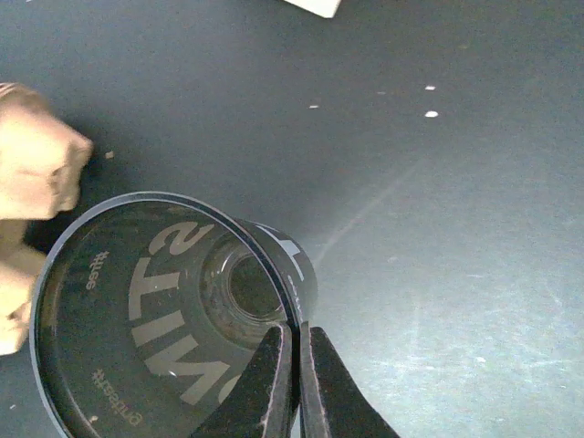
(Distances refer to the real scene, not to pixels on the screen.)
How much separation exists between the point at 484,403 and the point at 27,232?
393 millimetres

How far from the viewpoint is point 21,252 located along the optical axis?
28.1 centimetres

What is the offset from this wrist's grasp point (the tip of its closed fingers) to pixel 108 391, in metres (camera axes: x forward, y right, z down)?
(0.026, -0.064, 0.025)

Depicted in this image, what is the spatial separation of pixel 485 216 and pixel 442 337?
0.083 meters

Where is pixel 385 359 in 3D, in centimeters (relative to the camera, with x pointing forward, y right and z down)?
(24.4, 6.3, 9.4)

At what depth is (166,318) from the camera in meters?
0.158

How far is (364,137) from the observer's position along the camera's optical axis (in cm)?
24.6

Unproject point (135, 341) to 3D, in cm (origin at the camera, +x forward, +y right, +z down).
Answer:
(14.1, -6.3, 4.8)

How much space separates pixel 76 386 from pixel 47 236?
253mm

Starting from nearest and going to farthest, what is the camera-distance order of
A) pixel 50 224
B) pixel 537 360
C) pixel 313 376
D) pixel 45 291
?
pixel 313 376
pixel 45 291
pixel 537 360
pixel 50 224

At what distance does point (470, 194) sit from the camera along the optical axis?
229mm

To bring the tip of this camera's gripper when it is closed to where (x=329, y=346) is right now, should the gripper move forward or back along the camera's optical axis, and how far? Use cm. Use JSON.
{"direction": "back", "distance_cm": 1.8}

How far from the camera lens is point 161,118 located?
0.286 metres

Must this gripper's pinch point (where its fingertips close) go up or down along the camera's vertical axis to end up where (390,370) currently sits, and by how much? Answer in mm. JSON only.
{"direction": "down", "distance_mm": 68}

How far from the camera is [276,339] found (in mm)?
81

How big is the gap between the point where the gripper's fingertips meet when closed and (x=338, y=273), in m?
0.159

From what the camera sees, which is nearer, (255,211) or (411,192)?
(411,192)

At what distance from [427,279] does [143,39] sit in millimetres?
287

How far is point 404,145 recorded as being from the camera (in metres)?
0.239

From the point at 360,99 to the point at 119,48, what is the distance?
206 mm

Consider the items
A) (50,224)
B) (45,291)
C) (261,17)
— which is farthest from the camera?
(50,224)

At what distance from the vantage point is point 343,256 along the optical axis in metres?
0.250

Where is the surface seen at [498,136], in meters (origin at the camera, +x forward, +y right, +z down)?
(0.225, 0.130, -0.054)

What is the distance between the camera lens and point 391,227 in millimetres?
242

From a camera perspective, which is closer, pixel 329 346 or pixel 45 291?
pixel 329 346

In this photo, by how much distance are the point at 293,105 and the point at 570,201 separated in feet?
0.618
